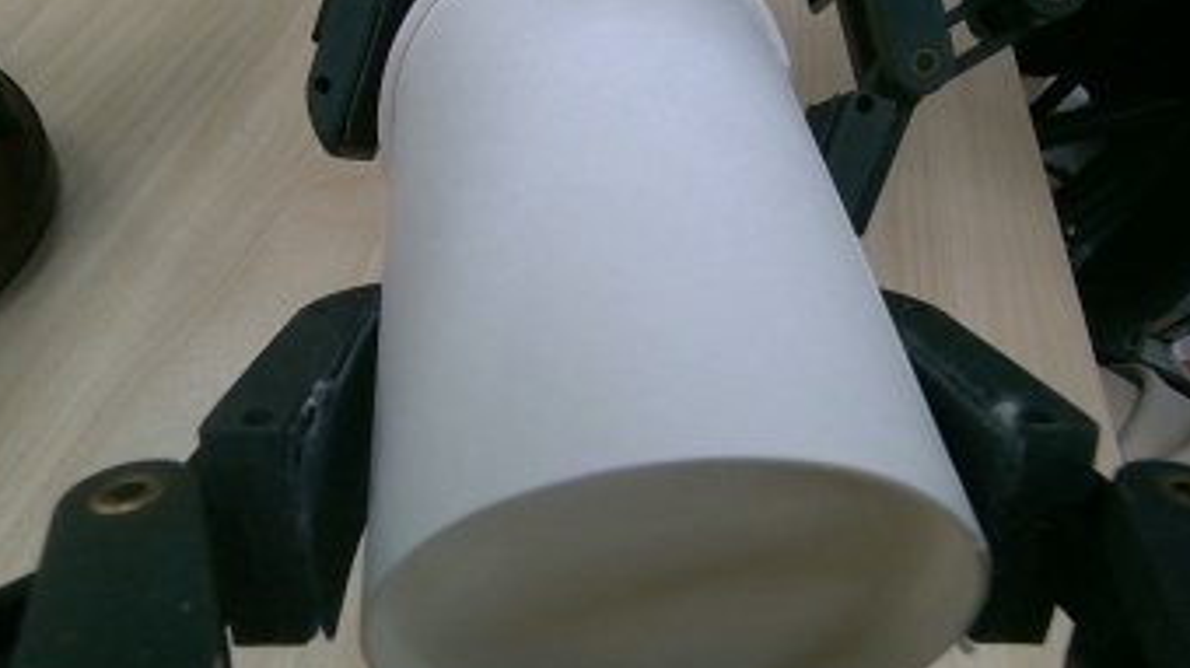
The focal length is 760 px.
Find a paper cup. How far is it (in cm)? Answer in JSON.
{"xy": [677, 533], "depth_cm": 5.8}
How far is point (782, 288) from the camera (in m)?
0.065
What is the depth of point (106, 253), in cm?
18.8
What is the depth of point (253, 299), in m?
0.191
